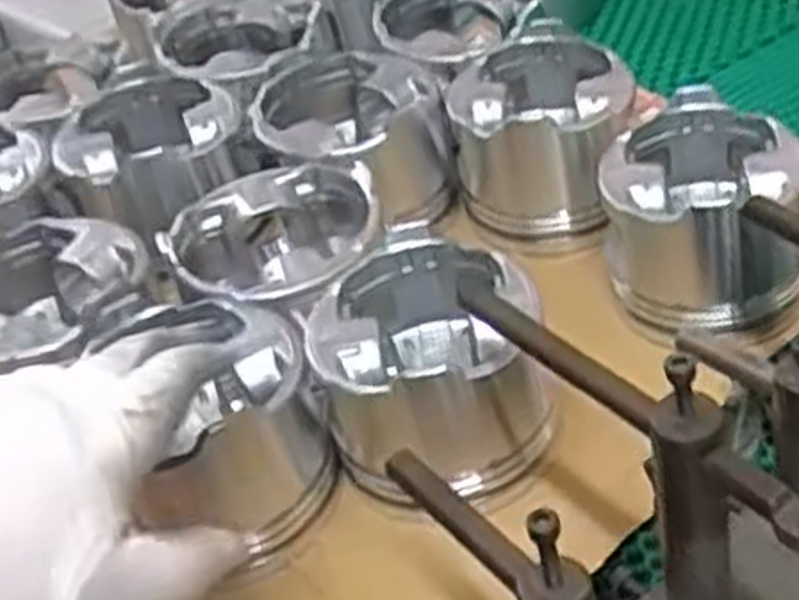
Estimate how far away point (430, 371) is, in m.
0.507
